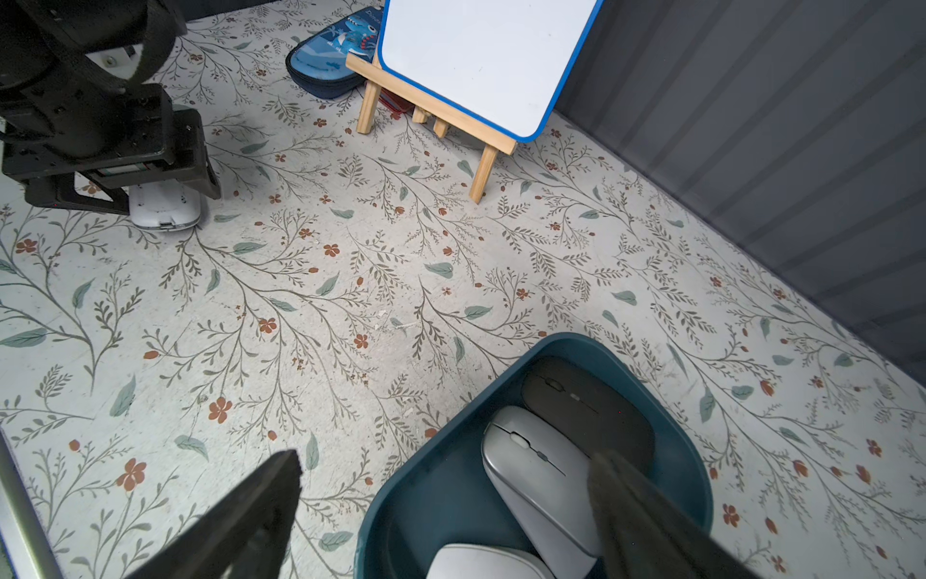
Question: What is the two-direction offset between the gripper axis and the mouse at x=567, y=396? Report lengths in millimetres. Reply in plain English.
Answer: The alignment correction needed for the mouse at x=567, y=396 in the gripper's own frame is 98 millimetres right and 113 millimetres down.

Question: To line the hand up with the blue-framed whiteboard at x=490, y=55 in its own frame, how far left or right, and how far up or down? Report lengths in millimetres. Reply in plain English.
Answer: The in-plane displacement from the gripper axis to the blue-framed whiteboard at x=490, y=55 amounts to 39 millimetres right and 136 millimetres up.

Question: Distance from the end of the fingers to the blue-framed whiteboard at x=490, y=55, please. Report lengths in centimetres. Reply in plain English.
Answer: From the end effector fingertips to the blue-framed whiteboard at x=490, y=55 it is 36.2 centimetres.

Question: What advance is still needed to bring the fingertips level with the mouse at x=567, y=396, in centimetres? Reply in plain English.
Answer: The along-axis distance from the fingertips to the mouse at x=567, y=396 works out to 14.3 centimetres.

